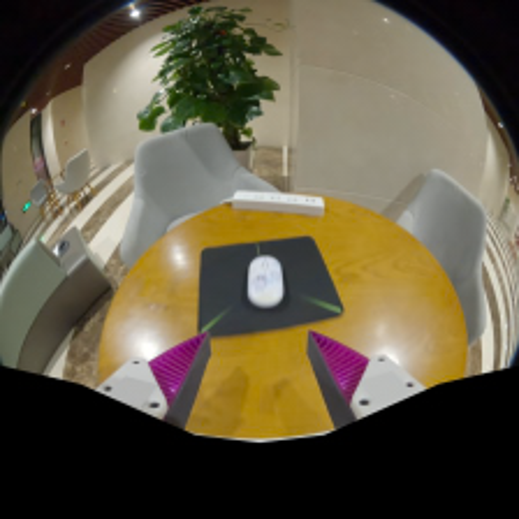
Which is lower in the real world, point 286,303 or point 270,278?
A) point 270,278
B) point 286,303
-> B
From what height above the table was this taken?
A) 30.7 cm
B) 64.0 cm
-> A
